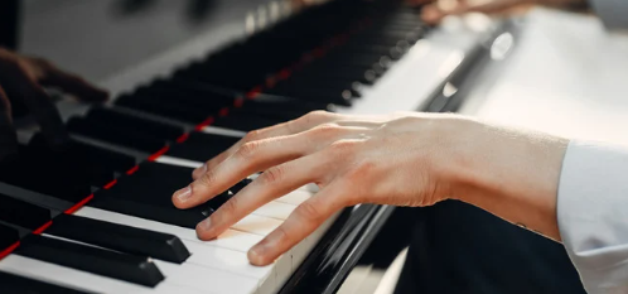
<question>Let me know the depth of the black piano key seen at (x=91, y=260). Roughly is fine.</question>
<answer>Approx. 62 cm.</answer>
<question>What's the distance to the white piano key seen at (x=178, y=231) from the camera position? Roughly is fine.</question>
<answer>Approx. 66 cm.</answer>
<question>How far does the camera sit from the surface at (x=13, y=206)? Roughly is fine.</question>
<answer>Approx. 66 cm.</answer>
<question>i need the depth for the surface at (x=610, y=149)
Roughly is fine.</question>
<answer>Approx. 70 cm.</answer>
<question>At what distance from the camera does the surface at (x=535, y=179) appear? Roughly is fine.</question>
<answer>Approx. 70 cm.</answer>
<question>Any idea how far the black piano key seen at (x=91, y=260) is from the white piano key seen at (x=178, y=231)? Roughly is fine.</question>
<answer>Approx. 7 cm.</answer>
<question>need distance the surface at (x=583, y=182) to the surface at (x=13, y=206)
Roughly is fine.</question>
<answer>Approx. 39 cm.</answer>
<question>The surface at (x=583, y=182) is how far from the camera? Roughly is fine.</question>
<answer>Approx. 69 cm.</answer>
